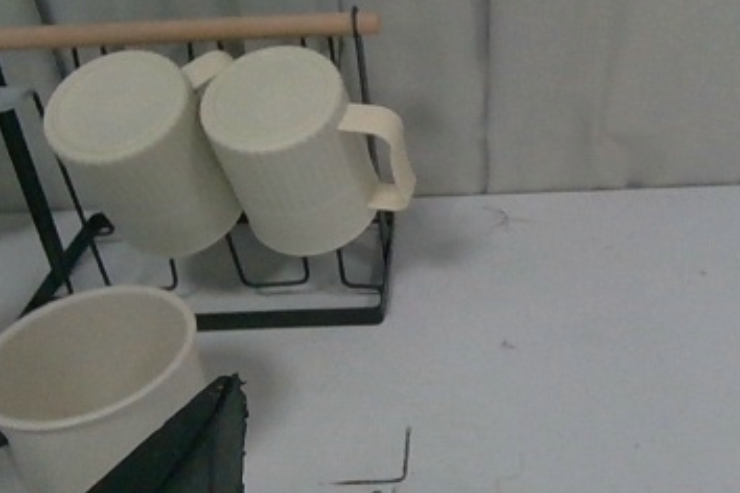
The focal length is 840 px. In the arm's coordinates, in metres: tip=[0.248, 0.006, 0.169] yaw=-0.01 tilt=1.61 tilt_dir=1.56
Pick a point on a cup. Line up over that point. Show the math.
Cup: pixel (95, 370)
Where the gripper would land: below the image
Error right in the image ≈ -0.211 m
Error up in the image ≈ 0.249 m
Image right, in the arm's axes = (cos(yaw), sin(yaw)) = (cos(-0.01), sin(-0.01)) = (1.000, -0.010)
Image up, in the arm's axes = (-sin(yaw), cos(yaw)) = (0.010, 1.000)
Move = error right × image right + error up × image up = -0.211 × (1.000, -0.010) + 0.249 × (0.010, 1.000) = (-0.209, 0.251) m
Goal = tip + move = (0.248, 0.006) + (-0.209, 0.251) = (0.039, 0.257) m
Length of the move = √((-0.209)² + 0.251²) = 0.327 m
Lined up to begin with (within 0.02 m)? 0.327 ≥ 0.02, so no
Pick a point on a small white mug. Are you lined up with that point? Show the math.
Small white mug: pixel (285, 130)
Where the gripper would land: below the image
Error right in the image ≈ -0.112 m
Error up in the image ≈ 0.308 m
Image right, in the arm's axes = (cos(yaw), sin(yaw)) = (cos(-0.01), sin(-0.01)) = (1.000, -0.010)
Image up, in the arm's axes = (-sin(yaw), cos(yaw)) = (0.010, 1.000)
Move = error right × image right + error up × image up = -0.112 × (1.000, -0.010) + 0.308 × (0.010, 1.000) = (-0.109, 0.309) m
Goal = tip + move = (0.248, 0.006) + (-0.109, 0.309) = (0.139, 0.315) m
Length of the move = √((-0.109)² + 0.309²) = 0.328 m
Lined up (within 0.02 m)? 0.328 ≥ 0.02, so no
